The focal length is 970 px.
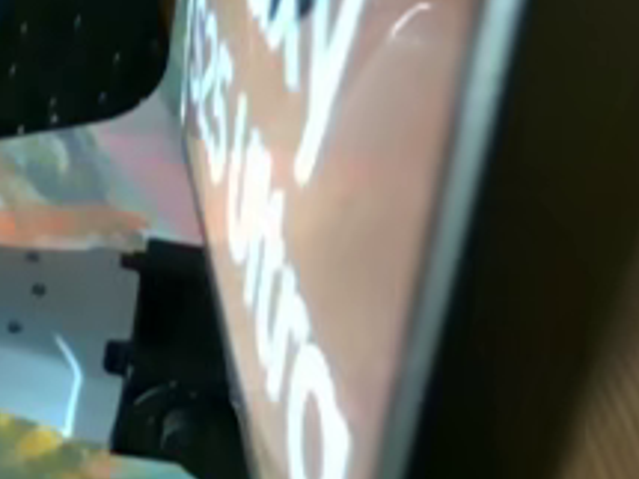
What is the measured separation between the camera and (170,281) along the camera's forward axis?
1.248 feet

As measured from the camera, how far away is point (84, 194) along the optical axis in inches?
40.67

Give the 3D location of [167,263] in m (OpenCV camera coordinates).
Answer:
(-0.061, 0.009, 0.385)

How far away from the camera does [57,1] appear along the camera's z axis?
8.85 inches

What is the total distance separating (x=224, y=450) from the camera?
0.366 m

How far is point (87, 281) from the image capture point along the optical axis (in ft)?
1.219

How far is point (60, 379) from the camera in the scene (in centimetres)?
35.8

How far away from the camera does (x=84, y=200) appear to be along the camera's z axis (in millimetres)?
1037

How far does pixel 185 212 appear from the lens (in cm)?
105.1

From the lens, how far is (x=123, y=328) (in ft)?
1.197
